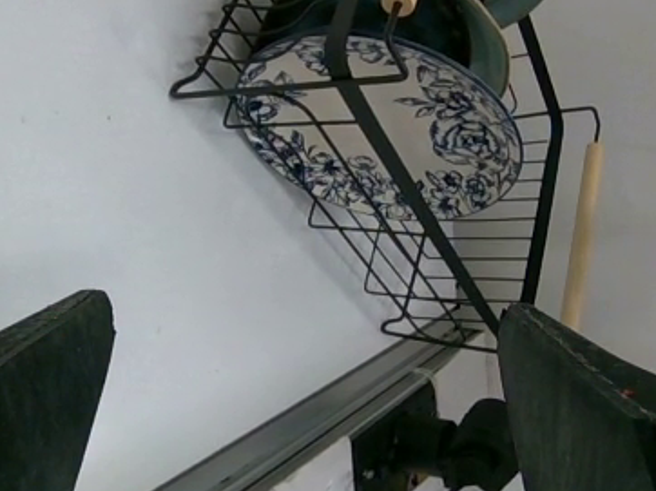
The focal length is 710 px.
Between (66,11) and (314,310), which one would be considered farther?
(314,310)

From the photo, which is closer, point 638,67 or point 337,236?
point 337,236

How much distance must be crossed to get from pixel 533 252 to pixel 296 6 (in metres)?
0.391

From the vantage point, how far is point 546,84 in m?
0.793

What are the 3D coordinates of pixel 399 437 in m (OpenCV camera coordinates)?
(0.078, 0.208, 0.777)

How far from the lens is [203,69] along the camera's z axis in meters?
0.513

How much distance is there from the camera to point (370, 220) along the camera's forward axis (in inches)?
29.21

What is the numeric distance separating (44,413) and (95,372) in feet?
0.084

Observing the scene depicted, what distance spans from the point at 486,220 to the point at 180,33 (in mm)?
510

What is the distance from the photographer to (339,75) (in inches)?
16.33

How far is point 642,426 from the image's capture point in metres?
0.080

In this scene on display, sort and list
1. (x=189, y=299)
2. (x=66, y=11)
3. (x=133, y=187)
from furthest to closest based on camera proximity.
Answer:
1. (x=189, y=299)
2. (x=133, y=187)
3. (x=66, y=11)

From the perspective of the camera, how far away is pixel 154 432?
0.494m

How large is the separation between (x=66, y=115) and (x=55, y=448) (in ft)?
1.137

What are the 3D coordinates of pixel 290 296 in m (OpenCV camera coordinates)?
(-0.033, 0.045, 0.631)

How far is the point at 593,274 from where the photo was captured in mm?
943

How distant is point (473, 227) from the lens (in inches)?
35.98

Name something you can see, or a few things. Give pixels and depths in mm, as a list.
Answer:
- rack (341, 55): 408 mm
